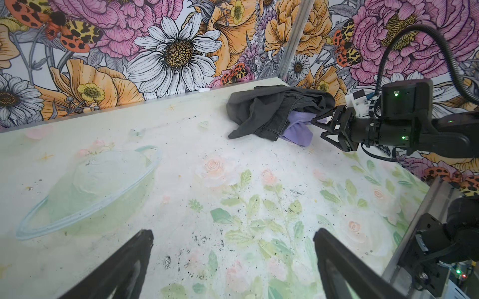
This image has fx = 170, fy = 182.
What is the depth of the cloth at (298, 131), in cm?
55.6
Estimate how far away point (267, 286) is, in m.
0.30
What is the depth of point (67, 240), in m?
0.30
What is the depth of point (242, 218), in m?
0.37
